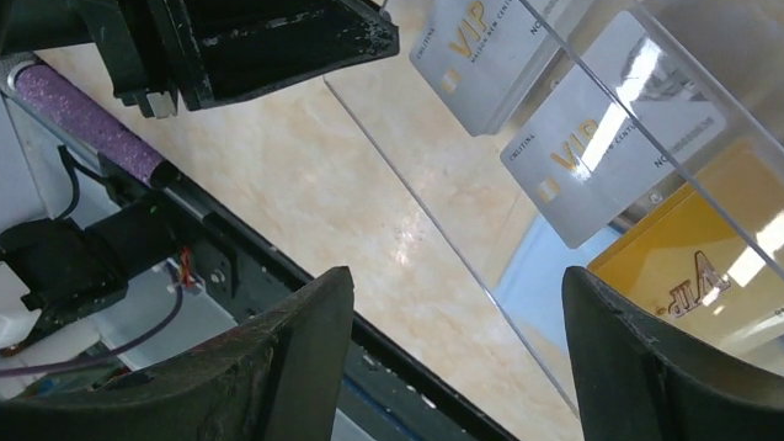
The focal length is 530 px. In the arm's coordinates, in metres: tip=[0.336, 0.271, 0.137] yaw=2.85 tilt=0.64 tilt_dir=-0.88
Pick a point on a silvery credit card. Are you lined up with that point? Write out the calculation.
Silvery credit card: at (585, 164)
Going straight down, the gripper lands at: (579, 156)
Offset right in the image ≈ 0.003 m
Offset up in the image ≈ -0.002 m
Image right, in the arm's axes = (cos(yaw), sin(yaw)) = (cos(2.85), sin(2.85)) = (-0.958, 0.287)
Image up, in the arm's axes = (-sin(yaw), cos(yaw)) = (-0.287, -0.958)
Move = offset right * image right + offset up * image up = 0.003 * (-0.958, 0.287) + (-0.002) * (-0.287, -0.958) = (-0.002, 0.003) m
Target = tip + move = (0.336, 0.271) + (-0.002, 0.003) = (0.334, 0.274) m
Distance to move = sqrt((-0.002)^2 + 0.003^2) = 0.004 m
Lined up (within 0.02 m)? 0.004 < 0.02, so yes
